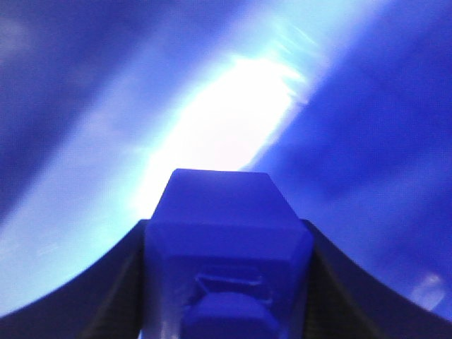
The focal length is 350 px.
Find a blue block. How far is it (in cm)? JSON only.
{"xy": [228, 247], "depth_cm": 8.5}
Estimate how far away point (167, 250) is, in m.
0.083
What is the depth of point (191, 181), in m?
0.129
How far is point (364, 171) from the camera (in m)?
0.179
